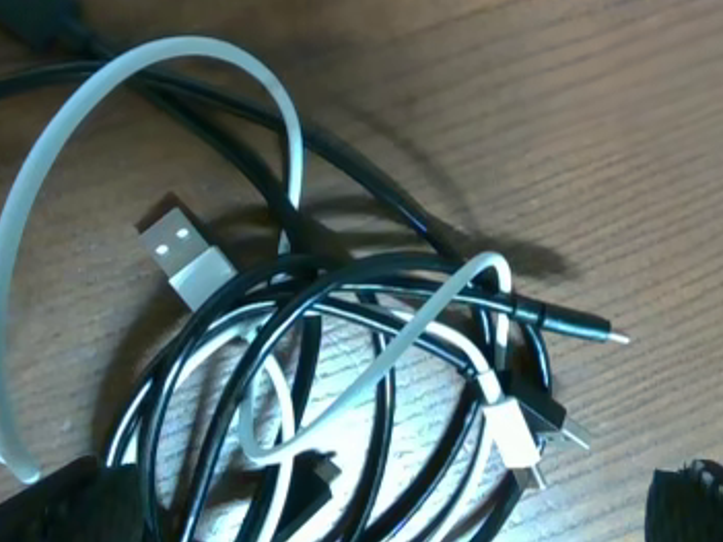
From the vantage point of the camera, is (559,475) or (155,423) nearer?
(155,423)

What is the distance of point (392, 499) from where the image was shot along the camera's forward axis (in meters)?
0.186

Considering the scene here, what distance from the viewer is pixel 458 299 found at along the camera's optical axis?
0.161 meters

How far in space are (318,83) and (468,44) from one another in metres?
0.041

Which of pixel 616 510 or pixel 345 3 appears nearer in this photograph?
pixel 345 3

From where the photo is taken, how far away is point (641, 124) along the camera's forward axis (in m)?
0.185

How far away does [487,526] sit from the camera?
0.625 ft

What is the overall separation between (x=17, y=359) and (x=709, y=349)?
19.3 centimetres

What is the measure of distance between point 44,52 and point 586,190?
0.458 ft

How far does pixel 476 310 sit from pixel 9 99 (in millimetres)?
122

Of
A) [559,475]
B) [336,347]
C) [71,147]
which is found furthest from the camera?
[559,475]

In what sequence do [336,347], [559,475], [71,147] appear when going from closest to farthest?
[71,147] → [336,347] → [559,475]

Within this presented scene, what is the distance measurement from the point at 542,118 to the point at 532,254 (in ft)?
0.122

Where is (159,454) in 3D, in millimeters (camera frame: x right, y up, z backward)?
(-50, -46, -170)

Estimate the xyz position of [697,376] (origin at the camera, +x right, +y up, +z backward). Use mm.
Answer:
(104, -33, -202)

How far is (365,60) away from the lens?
0.545 ft

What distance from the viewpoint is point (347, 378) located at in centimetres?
17.7

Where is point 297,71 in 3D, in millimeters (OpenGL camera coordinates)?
(-15, 48, -163)

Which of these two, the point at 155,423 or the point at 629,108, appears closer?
the point at 155,423

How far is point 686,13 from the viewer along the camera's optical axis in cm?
18.3

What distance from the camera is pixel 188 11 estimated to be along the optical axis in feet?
0.511

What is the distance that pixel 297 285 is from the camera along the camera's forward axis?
0.159 m

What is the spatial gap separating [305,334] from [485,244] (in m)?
0.054
